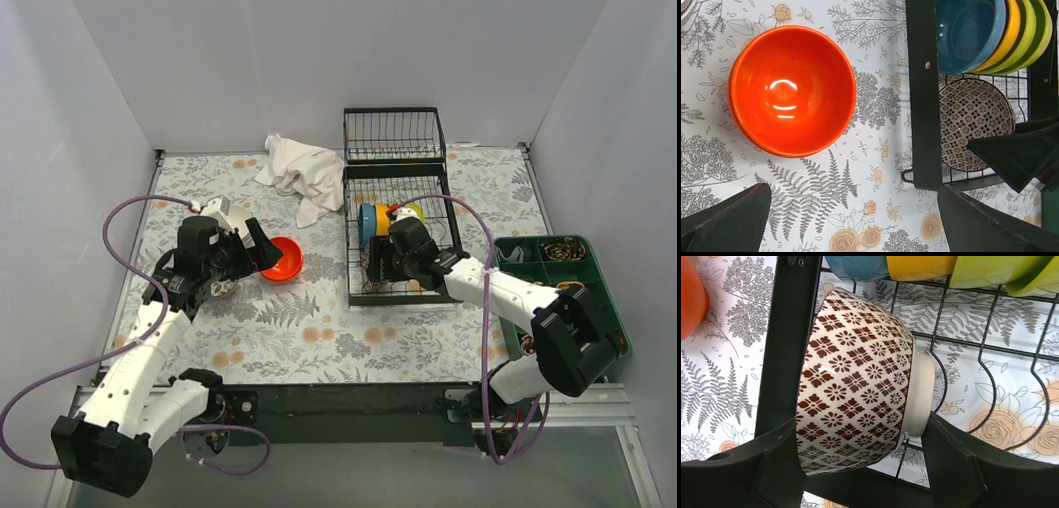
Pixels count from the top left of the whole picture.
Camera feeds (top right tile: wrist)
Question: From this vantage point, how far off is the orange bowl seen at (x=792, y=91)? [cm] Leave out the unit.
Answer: 28.6

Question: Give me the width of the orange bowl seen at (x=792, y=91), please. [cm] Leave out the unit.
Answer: 11.0

